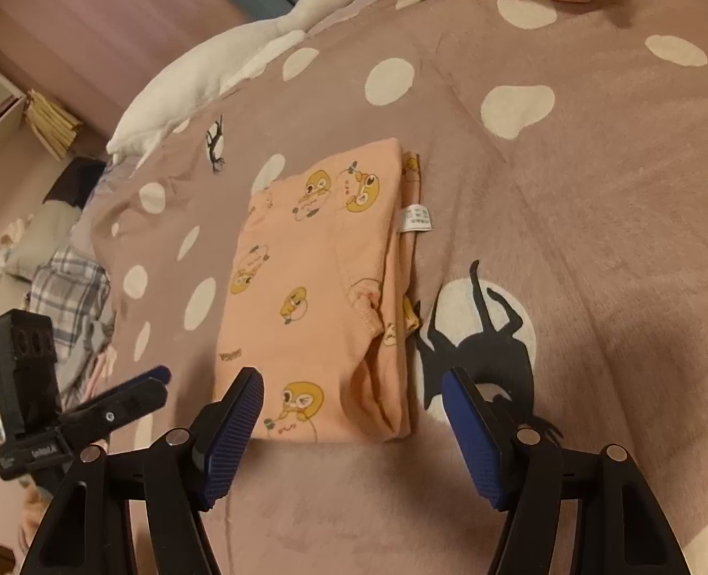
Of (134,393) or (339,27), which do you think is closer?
(134,393)

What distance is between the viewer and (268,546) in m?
0.149

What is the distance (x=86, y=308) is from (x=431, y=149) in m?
1.074

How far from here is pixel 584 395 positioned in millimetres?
103

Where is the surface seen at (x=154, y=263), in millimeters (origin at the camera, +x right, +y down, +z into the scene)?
(-392, -46, 556)

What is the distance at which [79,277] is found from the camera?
0.832 metres

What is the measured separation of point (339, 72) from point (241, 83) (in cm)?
24.3

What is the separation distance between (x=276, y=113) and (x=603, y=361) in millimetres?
463

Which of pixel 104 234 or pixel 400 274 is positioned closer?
pixel 400 274

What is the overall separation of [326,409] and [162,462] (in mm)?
105

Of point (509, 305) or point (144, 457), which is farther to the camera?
point (509, 305)

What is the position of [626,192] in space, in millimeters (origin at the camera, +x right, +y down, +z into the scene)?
(143, -50, 123)

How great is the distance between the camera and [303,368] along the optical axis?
0.182m

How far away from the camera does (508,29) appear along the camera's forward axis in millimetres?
234

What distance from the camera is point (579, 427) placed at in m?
0.098

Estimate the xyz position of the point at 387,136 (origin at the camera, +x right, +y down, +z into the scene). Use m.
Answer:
(0.031, -0.140, 0.282)

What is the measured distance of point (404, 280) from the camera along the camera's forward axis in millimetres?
184

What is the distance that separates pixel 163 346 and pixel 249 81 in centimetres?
45.0

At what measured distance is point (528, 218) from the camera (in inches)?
6.09

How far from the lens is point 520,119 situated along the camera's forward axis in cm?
18.8

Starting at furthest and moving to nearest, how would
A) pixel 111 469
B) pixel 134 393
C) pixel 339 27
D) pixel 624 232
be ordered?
pixel 339 27
pixel 134 393
pixel 624 232
pixel 111 469

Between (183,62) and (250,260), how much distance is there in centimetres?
61.1

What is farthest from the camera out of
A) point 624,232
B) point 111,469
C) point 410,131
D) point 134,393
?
point 410,131
